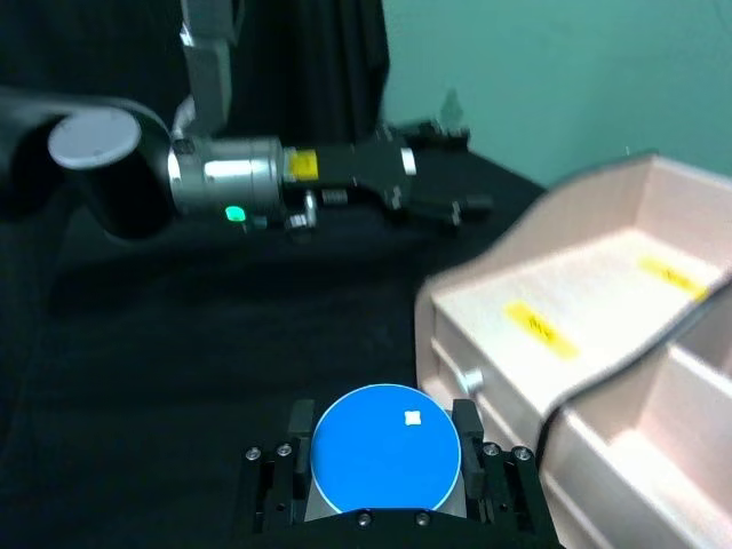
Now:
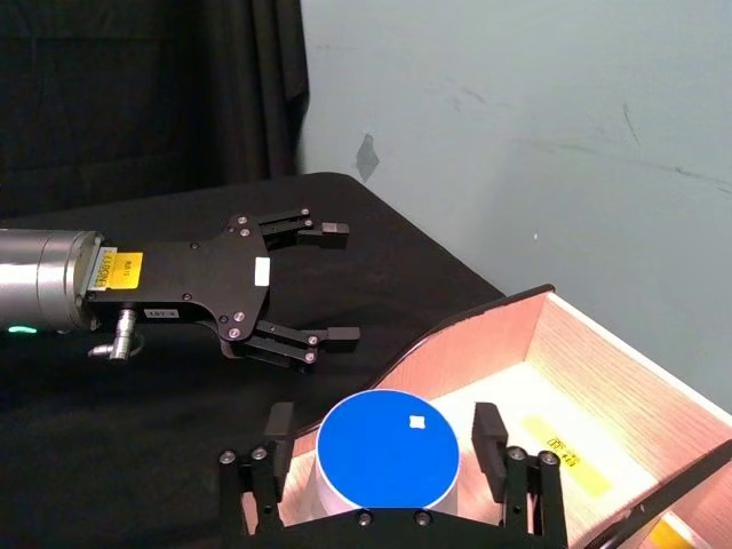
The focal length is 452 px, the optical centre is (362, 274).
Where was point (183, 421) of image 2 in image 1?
[334, 308]
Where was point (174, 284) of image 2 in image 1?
[344, 172]
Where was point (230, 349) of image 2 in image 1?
[391, 219]
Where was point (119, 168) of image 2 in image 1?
hidden
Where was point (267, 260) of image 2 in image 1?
[410, 151]
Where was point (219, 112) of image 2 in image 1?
[308, 87]
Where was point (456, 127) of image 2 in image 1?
[543, 62]
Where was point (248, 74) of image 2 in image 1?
[334, 49]
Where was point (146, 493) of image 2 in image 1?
[318, 353]
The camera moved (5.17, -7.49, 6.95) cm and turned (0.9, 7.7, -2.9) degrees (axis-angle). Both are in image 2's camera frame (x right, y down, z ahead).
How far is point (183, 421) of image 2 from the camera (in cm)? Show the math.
Match in image 1: (334, 308)
Lens distortion: small
With the camera's turn undone = (334, 308) rotated by (-0.9, -7.7, 2.9) degrees = (270, 313)
Parallax in y = 313 - 421 = -108 px
Pixels from centre = 313 - 274 = 39 px
Depth = (focal length · move down - pixels from centre · move ahead) / parallax = (452 · (-7.49) - 39 · 6.95) / (-108) = (-3385.48 - 271.05) / (-108) = -3656.53 / (-108) = 33.9 cm
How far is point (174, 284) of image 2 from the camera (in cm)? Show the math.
Match in image 1: (344, 172)
Lens distortion: small
With the camera's turn undone = (344, 172) rotated by (-0.9, -7.7, 2.9) degrees = (288, 176)
Parallax in x = 288 - 174 = 114 px
Pixels from centre = 288 - 362 = -74 px
Depth = (focal length · move right - pixels from centre · move ahead) / parallax = (452 · 5.17 - (-74) · 6.95) / 114 = (2336.84 - (-514.3)) / 114 = 2851.14 / 114 = 25.0 cm
